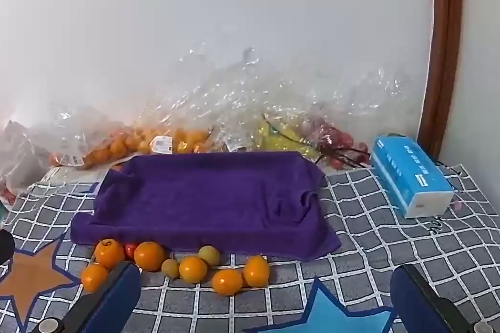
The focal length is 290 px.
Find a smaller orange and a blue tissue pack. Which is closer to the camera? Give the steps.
Smaller orange: pixel (227, 280), depth ≈ 32.1 cm
Blue tissue pack: pixel (415, 184), depth ≈ 40.2 cm
Comparison: 32.1 < 40.2
Closer to the camera: smaller orange
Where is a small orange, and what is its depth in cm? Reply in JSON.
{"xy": [150, 255], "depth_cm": 34.8}
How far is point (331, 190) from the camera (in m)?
0.494
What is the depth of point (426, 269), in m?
0.333
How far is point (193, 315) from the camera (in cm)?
30.4
